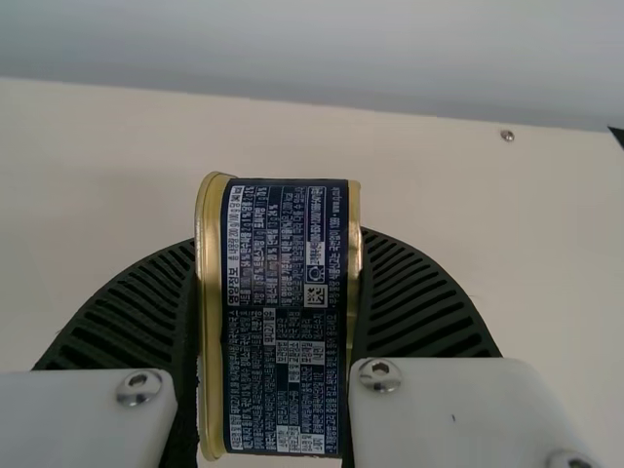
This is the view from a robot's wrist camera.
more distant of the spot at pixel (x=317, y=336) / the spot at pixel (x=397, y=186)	The spot at pixel (x=397, y=186)
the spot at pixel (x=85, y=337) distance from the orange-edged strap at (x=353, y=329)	Not in frame
